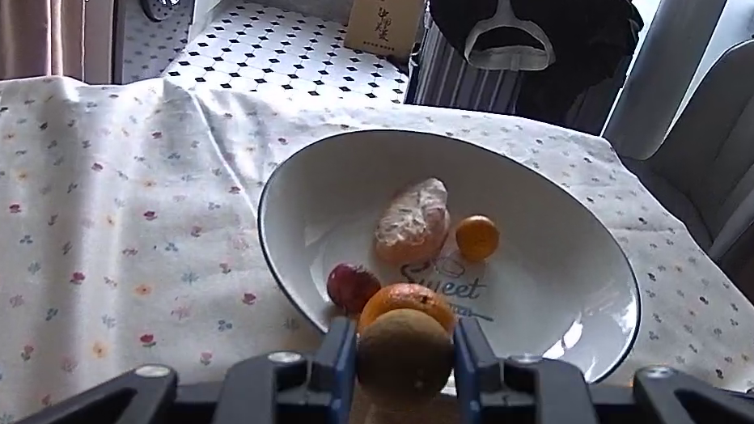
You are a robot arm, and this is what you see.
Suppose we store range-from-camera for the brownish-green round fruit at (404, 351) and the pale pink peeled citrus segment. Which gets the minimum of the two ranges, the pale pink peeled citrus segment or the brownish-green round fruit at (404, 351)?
the brownish-green round fruit
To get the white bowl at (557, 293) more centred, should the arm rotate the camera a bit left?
no
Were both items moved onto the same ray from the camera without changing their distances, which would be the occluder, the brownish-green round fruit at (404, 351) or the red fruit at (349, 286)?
the brownish-green round fruit
